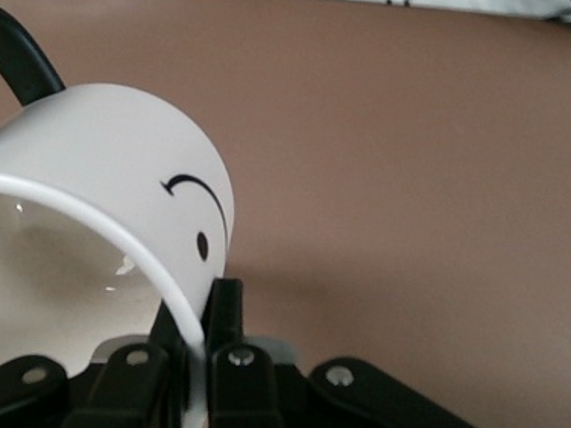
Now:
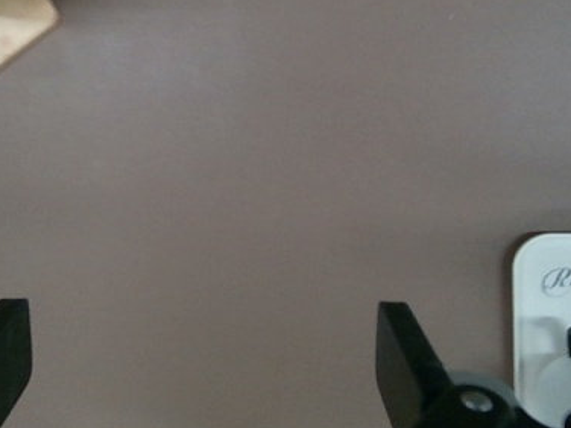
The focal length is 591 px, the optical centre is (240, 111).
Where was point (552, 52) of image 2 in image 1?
out of view
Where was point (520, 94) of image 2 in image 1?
out of view
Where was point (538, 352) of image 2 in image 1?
out of view
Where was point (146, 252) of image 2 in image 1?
out of view
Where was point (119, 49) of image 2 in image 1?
hidden
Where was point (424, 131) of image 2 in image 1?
out of view
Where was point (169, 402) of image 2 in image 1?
out of view
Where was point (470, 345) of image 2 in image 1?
out of view
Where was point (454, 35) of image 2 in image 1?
out of view
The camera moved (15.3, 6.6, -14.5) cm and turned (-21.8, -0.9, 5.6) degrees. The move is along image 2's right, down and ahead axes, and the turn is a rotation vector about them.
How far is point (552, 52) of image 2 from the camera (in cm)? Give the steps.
In image 1: out of view, so can't triangulate
Depth ≈ 55.0 cm
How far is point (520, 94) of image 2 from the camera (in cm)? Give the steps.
In image 1: out of view, so can't triangulate
Depth ≈ 55.4 cm
